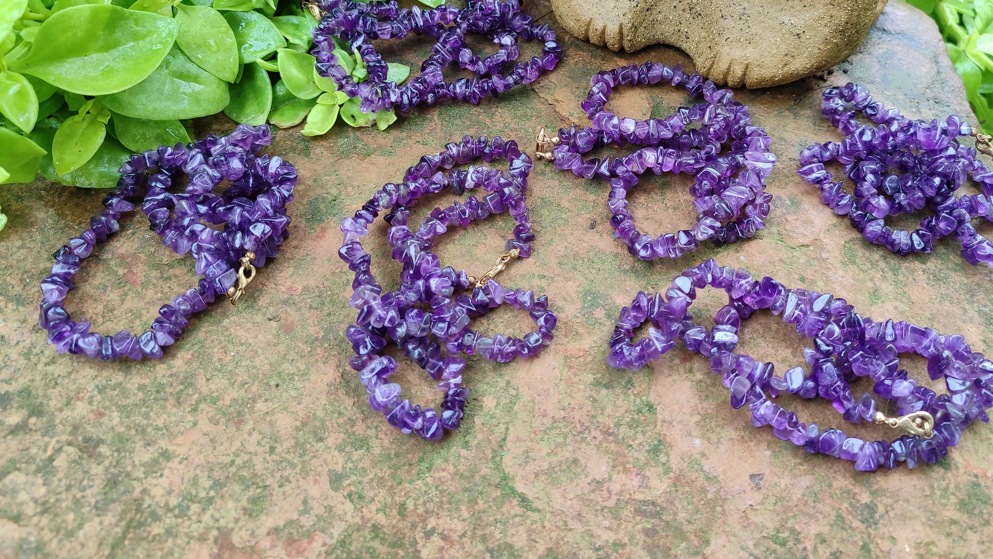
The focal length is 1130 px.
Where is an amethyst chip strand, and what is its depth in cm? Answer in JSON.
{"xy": [819, 368], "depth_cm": 35.4}
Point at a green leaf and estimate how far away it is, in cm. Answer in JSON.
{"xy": [99, 49], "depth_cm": 38.7}
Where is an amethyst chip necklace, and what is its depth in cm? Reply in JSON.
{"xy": [439, 286], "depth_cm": 37.9}
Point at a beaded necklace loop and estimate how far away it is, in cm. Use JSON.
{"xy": [183, 235], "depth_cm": 39.4}
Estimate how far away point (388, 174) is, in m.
0.431
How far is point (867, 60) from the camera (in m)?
0.479
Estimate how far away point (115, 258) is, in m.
0.400
